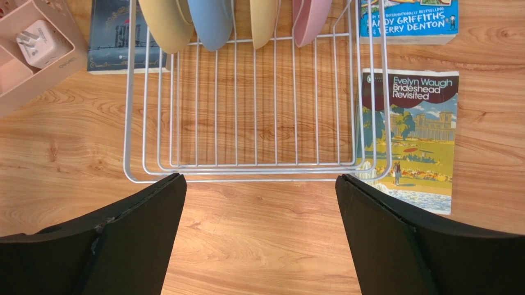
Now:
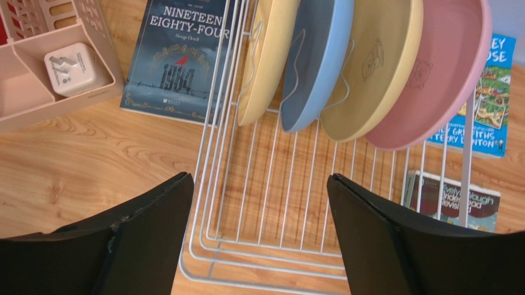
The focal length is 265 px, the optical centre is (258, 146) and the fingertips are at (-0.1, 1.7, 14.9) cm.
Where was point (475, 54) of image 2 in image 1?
out of view
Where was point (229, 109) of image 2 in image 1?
[179, 53]
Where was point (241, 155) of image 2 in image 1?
[194, 91]
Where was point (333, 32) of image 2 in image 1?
out of view
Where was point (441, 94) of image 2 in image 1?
out of view
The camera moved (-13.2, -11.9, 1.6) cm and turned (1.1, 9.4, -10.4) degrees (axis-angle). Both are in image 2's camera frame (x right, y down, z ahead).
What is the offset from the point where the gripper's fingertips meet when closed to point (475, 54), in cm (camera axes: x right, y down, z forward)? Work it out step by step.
Match in image 1: out of view, so can't triangulate
Estimated depth ≈ 22.7 cm
Right of the camera ≈ 18.8 cm
Down from the camera ≈ -8.0 cm
Offset = (right, down, depth) − fingertips = (18.8, -8.0, 22.7) − (-0.1, 1.7, 14.9) = (18.9, -9.7, 7.8) cm
Would the fingertips close on that exact spot? no
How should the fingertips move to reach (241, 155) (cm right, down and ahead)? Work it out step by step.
Match in image 1: (194, 91)
Lens distortion: small
Without the rotation = (194, 91) rotated by (-1.1, -9.4, 10.4) degrees = (158, 78)
Shift in x = 158 − 241 = -83 px
Pixels from centre = 158 − 258 = -100 px
Depth = (focal length × move right − pixels from centre × move ahead) / shift = (265 × (-13.2) − (-100) × 1.6) / (-83) = (-3498 − (-160)) / (-83) = -3338 / (-83) = 40.2 cm
Right of the camera = (x − centre x) × depth / focal length = (241 − 258) × 40.2 / 265 = -2.6 cm
Down from the camera = (y − centre y) × depth / focal length = (155 − 146) × 40.2 / 265 = 1.4 cm
Offset = (right, down, depth) − fingertips = (-2.6, 1.4, 40.2) − (-0.1, 1.7, 14.9) = (-2.5, -0.3, 25.3) cm
Would the fingertips close on that exact spot? no
